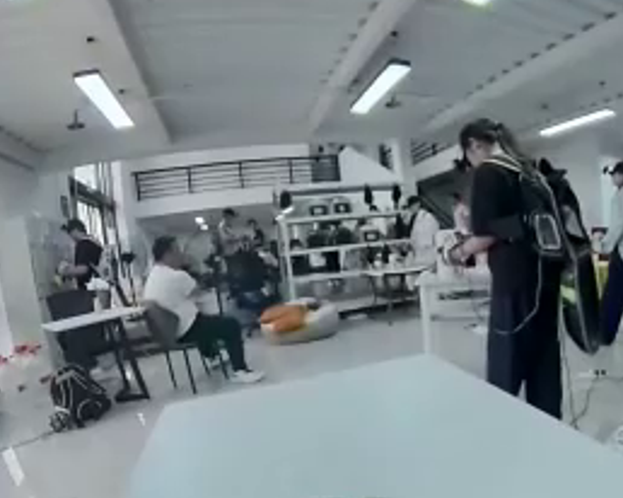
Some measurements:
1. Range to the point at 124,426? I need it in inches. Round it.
around 87 inches
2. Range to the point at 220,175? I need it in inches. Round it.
around 197 inches
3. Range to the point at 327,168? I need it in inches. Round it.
around 199 inches
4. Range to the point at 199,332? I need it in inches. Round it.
around 113 inches
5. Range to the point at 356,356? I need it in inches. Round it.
around 127 inches
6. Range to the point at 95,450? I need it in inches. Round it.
around 75 inches
